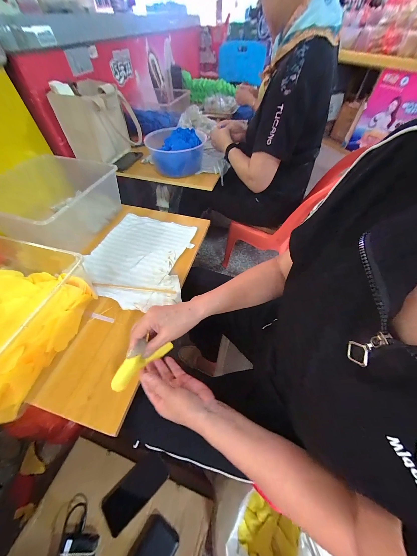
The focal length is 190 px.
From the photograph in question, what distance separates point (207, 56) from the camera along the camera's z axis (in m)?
1.731

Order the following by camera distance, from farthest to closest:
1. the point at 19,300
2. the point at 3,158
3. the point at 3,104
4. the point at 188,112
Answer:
the point at 188,112 > the point at 3,158 > the point at 3,104 > the point at 19,300

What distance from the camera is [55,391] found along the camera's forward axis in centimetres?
36.0

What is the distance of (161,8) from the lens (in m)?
1.119

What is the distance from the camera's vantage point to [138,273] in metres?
0.525

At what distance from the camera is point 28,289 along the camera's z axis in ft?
1.385

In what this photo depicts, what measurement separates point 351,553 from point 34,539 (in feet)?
2.363

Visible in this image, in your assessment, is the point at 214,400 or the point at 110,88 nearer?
the point at 214,400

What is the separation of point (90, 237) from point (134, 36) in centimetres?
111.2

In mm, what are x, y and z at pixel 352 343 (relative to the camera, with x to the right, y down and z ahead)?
(129, 58, 173)

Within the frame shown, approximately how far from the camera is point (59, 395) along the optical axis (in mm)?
358

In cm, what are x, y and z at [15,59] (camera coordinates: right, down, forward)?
(-60.6, -68.5, 60.8)

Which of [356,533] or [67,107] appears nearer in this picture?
[356,533]

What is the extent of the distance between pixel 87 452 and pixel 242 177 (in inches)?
38.33

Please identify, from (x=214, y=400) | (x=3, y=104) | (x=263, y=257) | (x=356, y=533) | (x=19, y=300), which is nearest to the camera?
(x=356, y=533)

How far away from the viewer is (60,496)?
0.494m

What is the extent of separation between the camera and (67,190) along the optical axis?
729 millimetres

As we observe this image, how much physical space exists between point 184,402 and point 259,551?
583 mm

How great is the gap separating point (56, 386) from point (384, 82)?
2887 millimetres

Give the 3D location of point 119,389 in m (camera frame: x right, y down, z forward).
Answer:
(-0.145, 0.181, 0.316)

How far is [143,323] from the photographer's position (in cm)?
32.6

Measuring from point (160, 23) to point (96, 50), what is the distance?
0.700 metres

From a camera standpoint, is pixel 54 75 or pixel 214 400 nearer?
pixel 214 400
